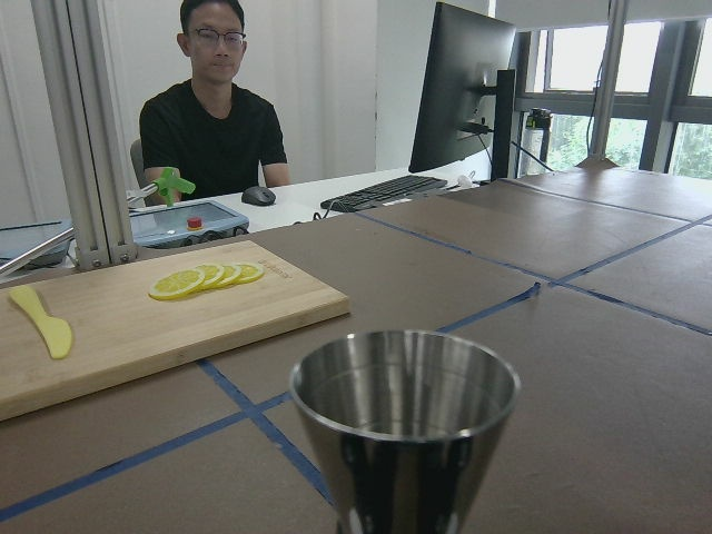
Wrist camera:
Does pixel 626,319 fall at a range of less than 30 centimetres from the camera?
no
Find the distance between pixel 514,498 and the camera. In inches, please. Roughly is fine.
12 inches
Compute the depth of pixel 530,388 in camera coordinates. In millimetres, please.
403 millimetres
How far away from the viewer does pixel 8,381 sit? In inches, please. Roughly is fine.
15 inches
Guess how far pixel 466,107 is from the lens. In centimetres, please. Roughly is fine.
117 centimetres
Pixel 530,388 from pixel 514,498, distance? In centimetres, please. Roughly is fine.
12 centimetres
